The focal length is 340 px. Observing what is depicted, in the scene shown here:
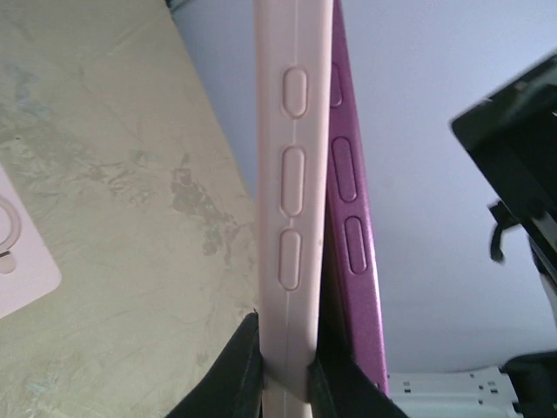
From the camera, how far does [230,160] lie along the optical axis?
0.691 m

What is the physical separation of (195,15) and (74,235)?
0.583 m

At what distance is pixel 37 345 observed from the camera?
0.283 meters

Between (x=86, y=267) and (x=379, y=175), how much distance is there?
55.2 cm

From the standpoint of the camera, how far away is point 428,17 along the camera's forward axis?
60.0 cm

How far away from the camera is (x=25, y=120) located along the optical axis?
337 mm

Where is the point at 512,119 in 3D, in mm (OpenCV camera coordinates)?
(117, -45, 169)

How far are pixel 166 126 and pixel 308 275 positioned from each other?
1.750 feet

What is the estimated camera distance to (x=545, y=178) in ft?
0.606

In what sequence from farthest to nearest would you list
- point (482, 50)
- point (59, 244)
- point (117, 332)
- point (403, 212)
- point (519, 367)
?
point (403, 212)
point (482, 50)
point (519, 367)
point (117, 332)
point (59, 244)

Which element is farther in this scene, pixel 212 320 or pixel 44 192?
pixel 212 320

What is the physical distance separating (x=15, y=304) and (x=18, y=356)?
0.138ft

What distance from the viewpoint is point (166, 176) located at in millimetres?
500

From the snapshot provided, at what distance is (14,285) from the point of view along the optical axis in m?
0.272

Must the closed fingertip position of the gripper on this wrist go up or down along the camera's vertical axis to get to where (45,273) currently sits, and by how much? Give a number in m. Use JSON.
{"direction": "down", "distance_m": 0.022}

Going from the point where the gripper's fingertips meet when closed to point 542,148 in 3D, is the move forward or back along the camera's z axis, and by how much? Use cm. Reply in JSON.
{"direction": "forward", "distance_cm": 9.3}

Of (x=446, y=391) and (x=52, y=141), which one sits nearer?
(x=52, y=141)

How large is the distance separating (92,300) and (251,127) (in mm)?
509

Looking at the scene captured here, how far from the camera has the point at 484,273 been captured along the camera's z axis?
0.694 meters

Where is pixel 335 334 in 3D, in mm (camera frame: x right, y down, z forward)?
(13, 29, 80)

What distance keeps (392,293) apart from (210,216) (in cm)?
45.7

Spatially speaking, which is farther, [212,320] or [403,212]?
[403,212]

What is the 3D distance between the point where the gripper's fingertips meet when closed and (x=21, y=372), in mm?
285

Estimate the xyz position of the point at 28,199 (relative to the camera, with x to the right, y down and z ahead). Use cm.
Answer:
(-23.5, -1.0, 31.5)

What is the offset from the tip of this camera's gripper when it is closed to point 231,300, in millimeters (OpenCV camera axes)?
(-77, 110, 447)

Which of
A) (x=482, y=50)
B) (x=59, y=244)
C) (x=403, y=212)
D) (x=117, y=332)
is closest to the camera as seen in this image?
(x=59, y=244)

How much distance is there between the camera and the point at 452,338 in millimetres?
761
